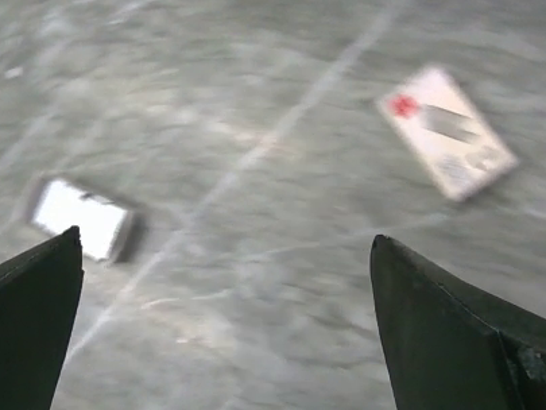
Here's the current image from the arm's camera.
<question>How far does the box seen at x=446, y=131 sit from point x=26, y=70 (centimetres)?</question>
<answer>approximately 23.0 cm</answer>
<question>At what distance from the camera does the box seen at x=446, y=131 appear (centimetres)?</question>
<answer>approximately 23.0 cm</answer>
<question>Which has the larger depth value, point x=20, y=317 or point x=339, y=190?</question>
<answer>point x=339, y=190</answer>
